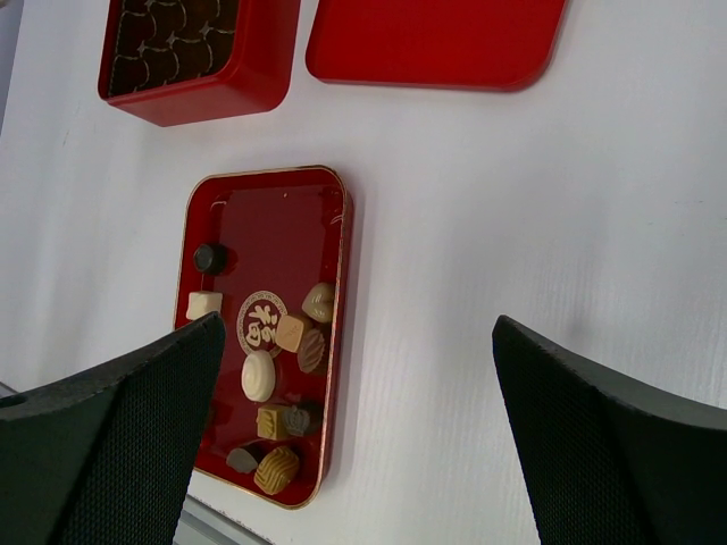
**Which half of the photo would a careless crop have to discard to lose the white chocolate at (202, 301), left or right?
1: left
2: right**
1

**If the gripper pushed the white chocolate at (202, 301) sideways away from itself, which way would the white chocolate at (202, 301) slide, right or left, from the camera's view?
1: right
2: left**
2

